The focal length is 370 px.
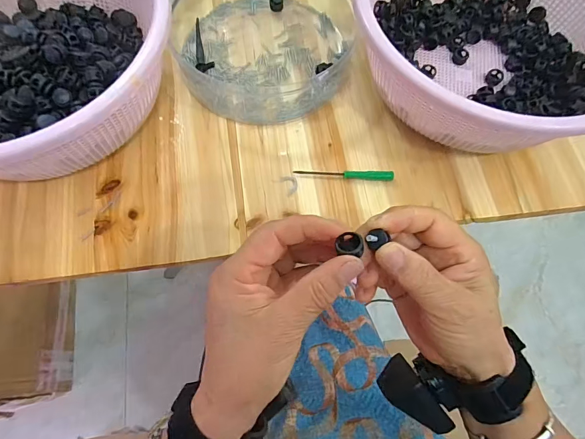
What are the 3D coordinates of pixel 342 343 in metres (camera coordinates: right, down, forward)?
(0.074, 0.182, 0.544)

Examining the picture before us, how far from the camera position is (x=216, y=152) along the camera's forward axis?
0.38 meters

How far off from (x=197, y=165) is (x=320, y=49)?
20.0 cm

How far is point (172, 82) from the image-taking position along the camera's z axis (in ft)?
1.36

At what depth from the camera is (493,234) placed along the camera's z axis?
48.43 inches

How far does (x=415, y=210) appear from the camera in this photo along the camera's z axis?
232 millimetres

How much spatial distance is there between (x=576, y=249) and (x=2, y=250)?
1.46m

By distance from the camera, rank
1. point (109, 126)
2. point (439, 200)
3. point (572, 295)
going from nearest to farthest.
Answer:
point (109, 126) < point (439, 200) < point (572, 295)

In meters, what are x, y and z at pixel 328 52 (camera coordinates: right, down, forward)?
(0.041, -0.194, 0.431)

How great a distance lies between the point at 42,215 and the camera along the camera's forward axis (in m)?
0.35

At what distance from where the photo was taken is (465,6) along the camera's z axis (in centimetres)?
44.0

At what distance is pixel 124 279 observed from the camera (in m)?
1.08

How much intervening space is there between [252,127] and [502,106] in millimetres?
260

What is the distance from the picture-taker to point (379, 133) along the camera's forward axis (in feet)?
1.30

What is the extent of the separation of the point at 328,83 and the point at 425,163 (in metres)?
0.14

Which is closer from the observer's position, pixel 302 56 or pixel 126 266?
pixel 126 266

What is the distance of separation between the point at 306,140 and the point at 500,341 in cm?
25.1

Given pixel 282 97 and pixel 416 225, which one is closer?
pixel 416 225

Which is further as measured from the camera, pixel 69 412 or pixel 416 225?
pixel 69 412

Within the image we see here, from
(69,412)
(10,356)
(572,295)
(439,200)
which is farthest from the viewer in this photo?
(572,295)

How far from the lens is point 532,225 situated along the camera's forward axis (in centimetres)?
118.9

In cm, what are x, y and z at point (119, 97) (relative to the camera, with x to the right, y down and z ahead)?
(-13.2, -9.3, 28.3)

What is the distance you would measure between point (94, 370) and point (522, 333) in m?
1.24
